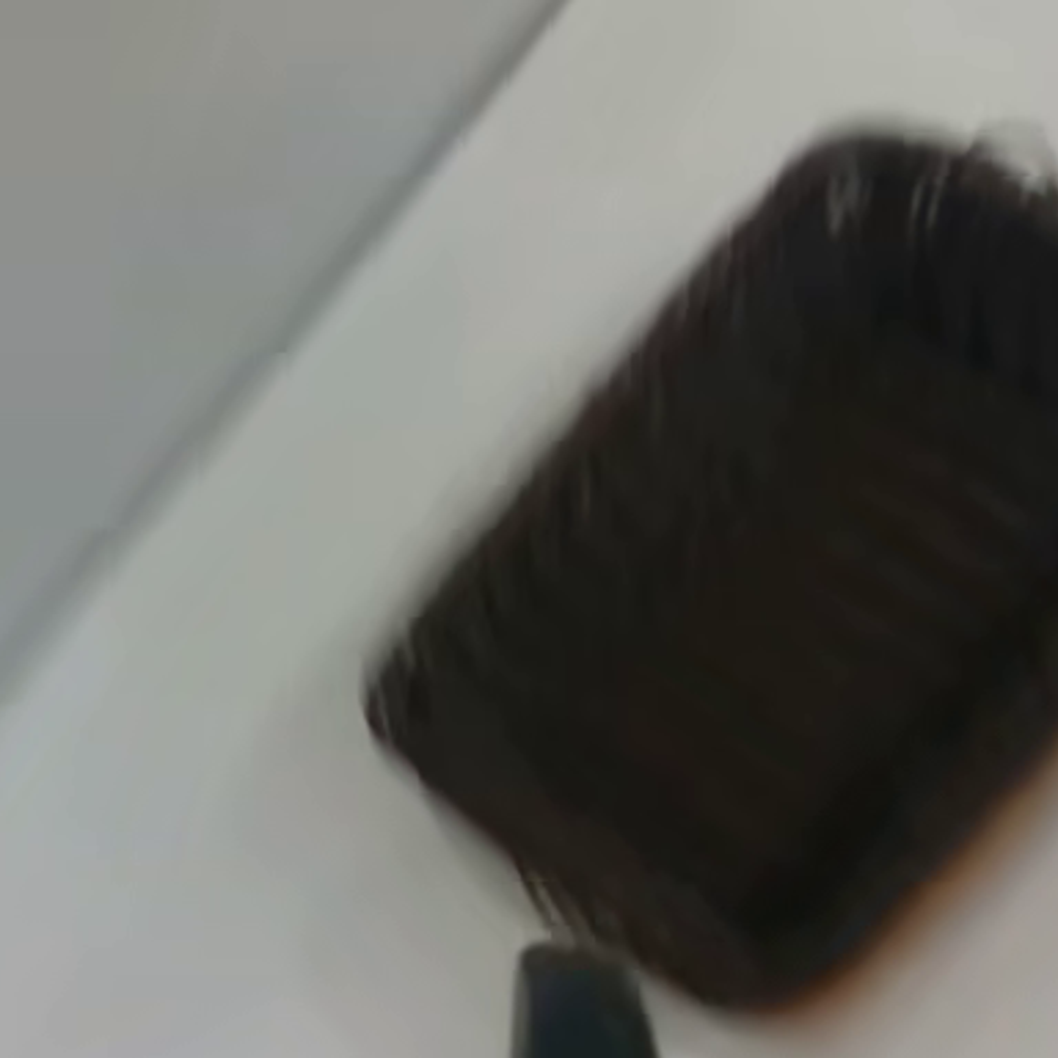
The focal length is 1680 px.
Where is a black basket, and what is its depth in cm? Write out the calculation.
Position in the image: (811, 579)
Edges: (613, 373), (1053, 740)
Size in pixels = sqrt((1053 - 613)^2 + (740 - 373)^2) = 573 px
Physical size ≈ 22.3 cm
Depth = focal length * physical size / size in pixels = 1680 * 22.3 / 573 = 65.4 cm
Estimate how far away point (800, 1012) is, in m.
0.57
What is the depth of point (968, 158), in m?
0.66
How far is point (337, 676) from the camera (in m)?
0.78
